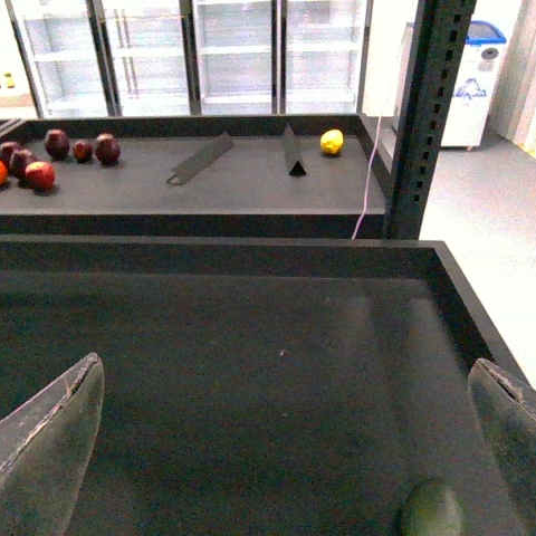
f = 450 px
The dark green fruit near (x=433, y=509) is located 42.0 cm from the end effector's fingertips.
